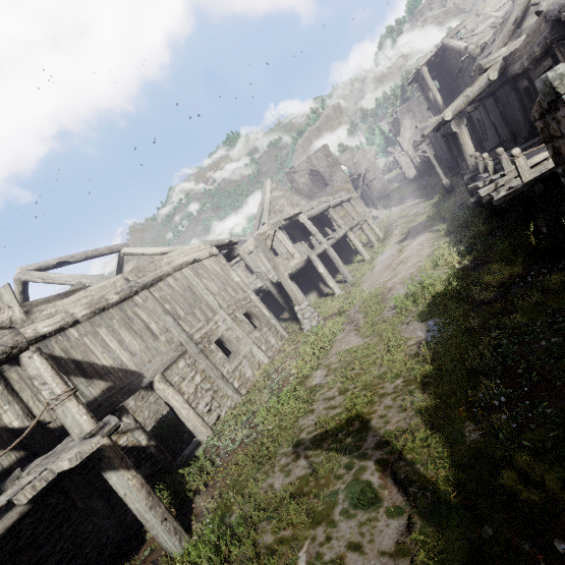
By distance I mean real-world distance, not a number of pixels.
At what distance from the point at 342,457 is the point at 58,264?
14499 mm

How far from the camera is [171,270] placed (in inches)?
485

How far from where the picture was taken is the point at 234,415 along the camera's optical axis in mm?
9765

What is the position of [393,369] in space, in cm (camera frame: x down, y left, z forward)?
(182, -233, 686)

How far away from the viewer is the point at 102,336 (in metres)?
9.09

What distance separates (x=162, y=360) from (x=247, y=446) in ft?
13.1

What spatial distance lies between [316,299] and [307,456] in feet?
51.4

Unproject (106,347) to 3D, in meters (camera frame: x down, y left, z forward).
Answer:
(1.83, 4.93, 8.99)

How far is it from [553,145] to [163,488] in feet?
33.9

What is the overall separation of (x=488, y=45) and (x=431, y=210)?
11189 mm

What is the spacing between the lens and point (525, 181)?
755cm

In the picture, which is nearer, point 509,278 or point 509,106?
point 509,278

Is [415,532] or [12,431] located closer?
[415,532]

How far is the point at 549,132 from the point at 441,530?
632 cm

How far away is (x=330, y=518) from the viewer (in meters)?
4.34

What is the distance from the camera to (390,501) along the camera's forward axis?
159 inches

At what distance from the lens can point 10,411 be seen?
6.66m

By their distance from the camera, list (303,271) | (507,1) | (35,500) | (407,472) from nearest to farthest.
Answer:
1. (407,472)
2. (35,500)
3. (303,271)
4. (507,1)

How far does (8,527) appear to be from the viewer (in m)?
4.33

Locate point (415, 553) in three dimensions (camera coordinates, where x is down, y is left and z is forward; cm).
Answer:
(280, -138, 334)

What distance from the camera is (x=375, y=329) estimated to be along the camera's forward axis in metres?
9.51

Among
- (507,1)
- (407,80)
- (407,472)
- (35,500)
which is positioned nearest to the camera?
(407,472)
